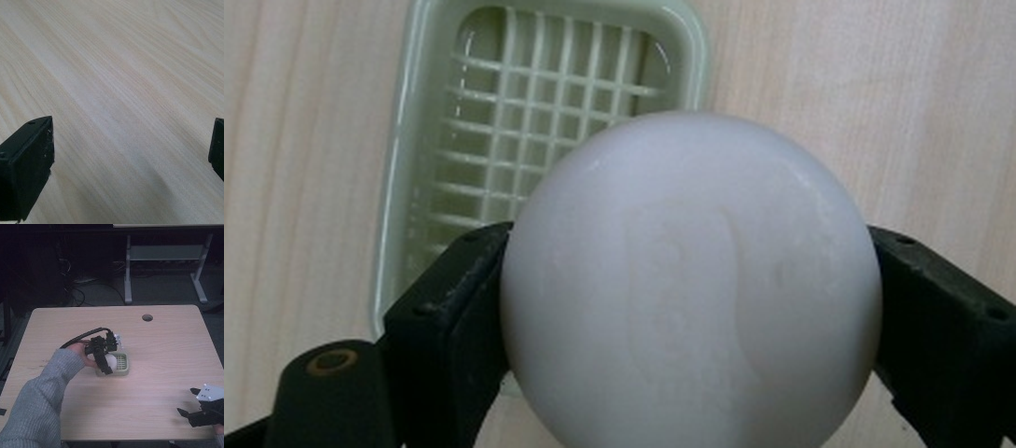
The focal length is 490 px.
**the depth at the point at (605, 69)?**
15.3 centimetres.

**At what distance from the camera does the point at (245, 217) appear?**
Roughly 17.6 centimetres.

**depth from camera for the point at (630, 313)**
About 7.3 centimetres from the camera.

